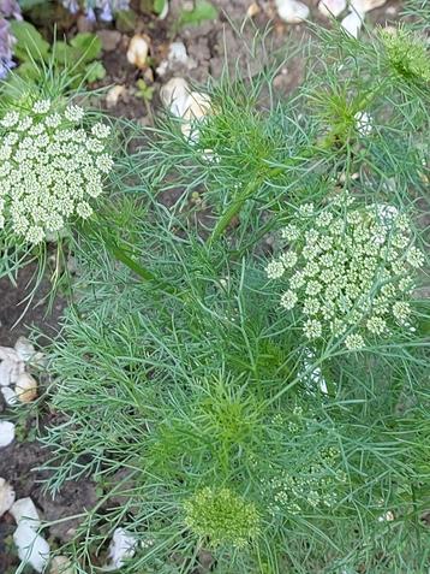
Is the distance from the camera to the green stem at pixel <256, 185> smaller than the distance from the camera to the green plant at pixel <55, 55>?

Yes.

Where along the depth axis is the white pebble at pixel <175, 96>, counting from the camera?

92.5 centimeters.

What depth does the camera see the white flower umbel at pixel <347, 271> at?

61.0 centimeters.

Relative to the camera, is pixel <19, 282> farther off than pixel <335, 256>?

Yes.

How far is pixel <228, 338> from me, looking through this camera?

65.8 centimeters.

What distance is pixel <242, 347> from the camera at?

65.3 centimeters.

